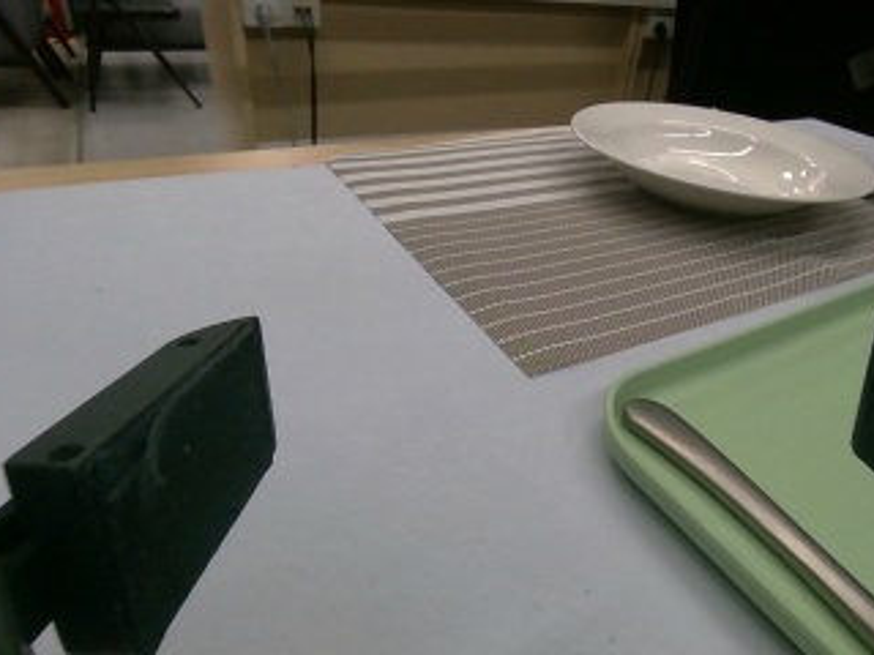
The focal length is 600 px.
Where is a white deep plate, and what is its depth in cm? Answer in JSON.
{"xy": [722, 162], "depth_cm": 47.3}
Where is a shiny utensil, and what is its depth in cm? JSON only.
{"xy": [654, 421], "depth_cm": 20.8}
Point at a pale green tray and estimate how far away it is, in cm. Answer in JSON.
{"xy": [766, 388], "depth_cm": 24.2}
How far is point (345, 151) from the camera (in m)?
0.502
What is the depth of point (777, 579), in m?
0.165
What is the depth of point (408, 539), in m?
0.171
